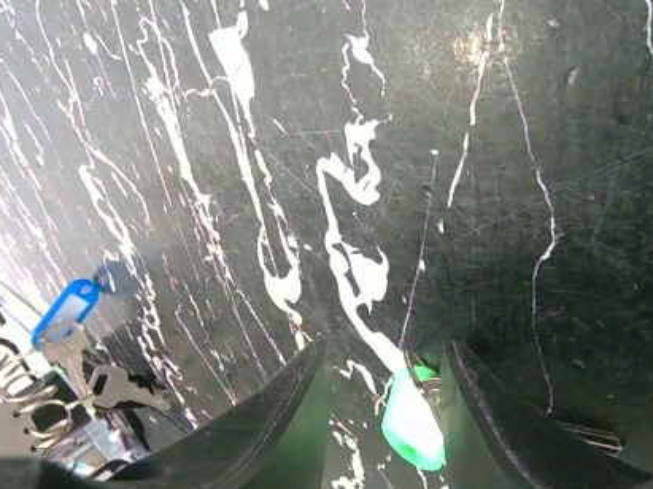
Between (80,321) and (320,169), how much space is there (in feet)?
0.944

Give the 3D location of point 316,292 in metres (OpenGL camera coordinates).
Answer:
(-0.002, -0.014, -0.186)

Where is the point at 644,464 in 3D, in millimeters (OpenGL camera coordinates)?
(65, -45, -120)

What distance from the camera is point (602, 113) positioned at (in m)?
0.090

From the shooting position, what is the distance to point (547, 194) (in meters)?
0.106

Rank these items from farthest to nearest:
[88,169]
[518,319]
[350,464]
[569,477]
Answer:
[88,169] > [350,464] > [518,319] > [569,477]

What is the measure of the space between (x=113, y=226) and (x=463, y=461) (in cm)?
23.2

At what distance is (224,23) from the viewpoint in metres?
0.151

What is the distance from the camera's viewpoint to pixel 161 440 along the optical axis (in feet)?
1.680

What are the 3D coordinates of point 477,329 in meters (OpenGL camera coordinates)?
(0.034, -0.019, -0.138)

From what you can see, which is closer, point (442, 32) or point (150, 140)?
point (442, 32)

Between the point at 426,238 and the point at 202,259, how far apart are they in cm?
12.3

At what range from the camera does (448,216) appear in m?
0.127

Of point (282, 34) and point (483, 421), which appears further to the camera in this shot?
point (282, 34)

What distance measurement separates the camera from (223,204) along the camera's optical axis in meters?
0.202

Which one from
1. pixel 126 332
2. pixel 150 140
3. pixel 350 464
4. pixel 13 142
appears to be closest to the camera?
pixel 150 140

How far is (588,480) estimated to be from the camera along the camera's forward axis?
0.215ft

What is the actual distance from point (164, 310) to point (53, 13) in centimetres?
14.1

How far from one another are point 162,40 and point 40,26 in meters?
0.086

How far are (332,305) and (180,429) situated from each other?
0.296 metres

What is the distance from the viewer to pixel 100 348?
1.587 ft

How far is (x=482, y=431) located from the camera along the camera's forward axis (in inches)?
3.41

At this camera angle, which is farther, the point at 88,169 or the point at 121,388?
the point at 121,388
